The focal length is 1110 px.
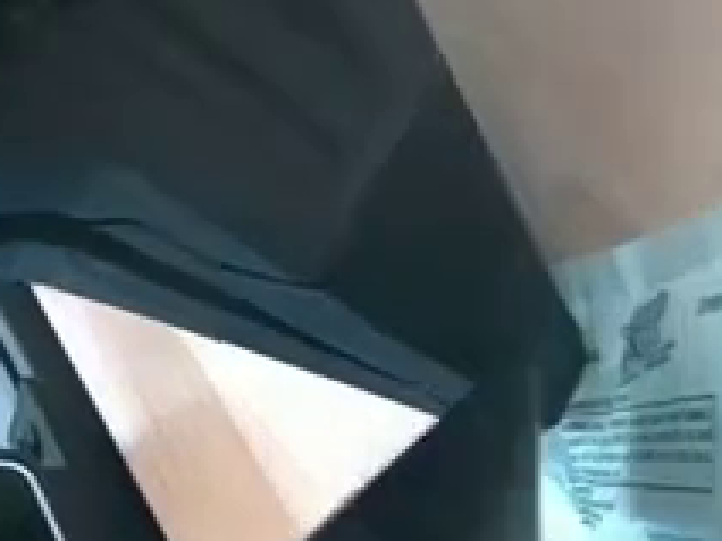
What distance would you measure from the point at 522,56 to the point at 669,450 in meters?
0.041

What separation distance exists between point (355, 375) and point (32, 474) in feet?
0.379

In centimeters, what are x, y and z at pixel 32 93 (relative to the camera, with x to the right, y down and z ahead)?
(-2.6, -1.5, 9.4)

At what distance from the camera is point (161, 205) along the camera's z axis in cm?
10.4

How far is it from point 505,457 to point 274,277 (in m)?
0.037

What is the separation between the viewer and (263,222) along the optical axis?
106mm

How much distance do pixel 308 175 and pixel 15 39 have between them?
0.094ft

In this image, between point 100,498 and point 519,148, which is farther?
point 100,498

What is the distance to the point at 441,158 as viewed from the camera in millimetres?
114

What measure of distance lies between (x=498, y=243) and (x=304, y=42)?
0.030 meters

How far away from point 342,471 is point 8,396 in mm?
102

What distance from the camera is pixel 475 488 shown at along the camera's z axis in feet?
0.244

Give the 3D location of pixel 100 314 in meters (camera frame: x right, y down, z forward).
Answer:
(-0.045, 0.008, 0.205)

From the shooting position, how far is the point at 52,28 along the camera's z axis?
0.094 m

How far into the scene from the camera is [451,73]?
0.113 metres

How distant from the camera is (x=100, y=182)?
0.334ft

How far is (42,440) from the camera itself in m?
0.221

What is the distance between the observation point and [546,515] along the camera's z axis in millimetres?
119

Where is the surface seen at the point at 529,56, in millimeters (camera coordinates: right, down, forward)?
(17, -21, 107)

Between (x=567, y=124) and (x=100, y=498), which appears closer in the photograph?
(x=567, y=124)
